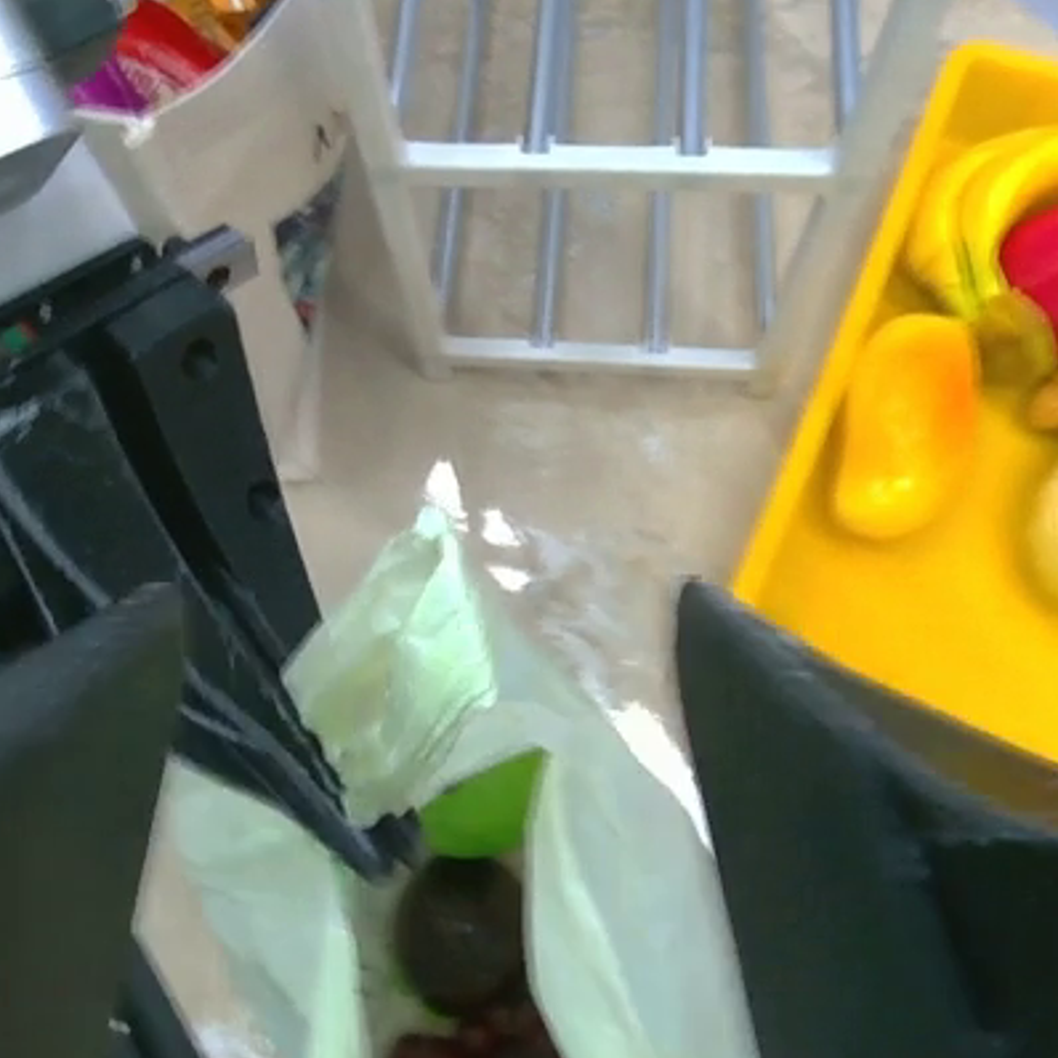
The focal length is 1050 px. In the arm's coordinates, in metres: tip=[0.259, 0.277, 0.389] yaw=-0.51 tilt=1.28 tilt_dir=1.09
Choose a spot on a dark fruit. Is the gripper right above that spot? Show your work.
Dark fruit: pixel (466, 934)
Where the gripper would land: (425, 596)
Offset right in the picture ≈ -0.021 m, ignoring height (the point only appears right of the landing spot because of the viewpoint)
Offset up in the picture ≈ -0.051 m
Picture right, in the arm's axes = (cos(yaw), sin(yaw)) = (cos(-0.51), sin(-0.51)) = (0.873, -0.488)
Picture up, in the arm's axes = (-sin(yaw), cos(yaw)) = (0.488, 0.873)
Move = offset right × picture right + offset up × picture up = -0.021 × (0.873, -0.488) + (-0.051) × (0.488, 0.873) = (-0.043, -0.034) m
New position = tip + move = (0.259, 0.277) + (-0.043, -0.034) = (0.216, 0.243) m
Length of the move = √((-0.043)² + (-0.034)²) = 0.055 m
Lined up (within 0.02 m)? 0.055 ≥ 0.02, so no
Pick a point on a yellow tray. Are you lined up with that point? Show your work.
Yellow tray: pixel (844, 615)
Where the gripper would land: (425, 596)
Offset right in the picture ≈ 0.161 m
Offset up in the picture ≈ 0.090 m
Picture right, in the arm's axes = (cos(yaw), sin(yaw)) = (cos(-0.51), sin(-0.51)) = (0.873, -0.488)
Picture up, in the arm's axes = (-sin(yaw), cos(yaw)) = (0.488, 0.873)
Move = offset right × picture right + offset up × picture up = 0.161 × (0.873, -0.488) + 0.090 × (0.488, 0.873) = (0.184, 0.000) m
New position = tip + move = (0.259, 0.277) + (0.184, 0.000) = (0.443, 0.277) m
Length of the move = √(0.184² + 0.000²) = 0.184 m
Lined up (within 0.02 m)? 0.184 ≥ 0.02, so no
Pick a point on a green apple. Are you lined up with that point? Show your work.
Green apple: pixel (487, 804)
Where the gripper would land: (425, 596)
Offset right in the picture ≈ -0.007 m, ignoring height (the point only appears right of the landing spot because of the viewpoint)
Offset up in the picture ≈ -0.005 m
Picture right, in the arm's axes = (cos(yaw), sin(yaw)) = (cos(-0.51), sin(-0.51)) = (0.873, -0.488)
Picture up, in the arm's axes = (-sin(yaw), cos(yaw)) = (0.488, 0.873)
Move = offset right × picture right + offset up × picture up = -0.007 × (0.873, -0.488) + (-0.005) × (0.488, 0.873) = (-0.009, -0.001) m
New position = tip + move = (0.259, 0.277) + (-0.009, -0.001) = (0.250, 0.276) m
Length of the move = √((-0.009)² + (-0.001)²) = 0.009 m
Lined up (within 0.02 m)? 0.009 < 0.02, so yes
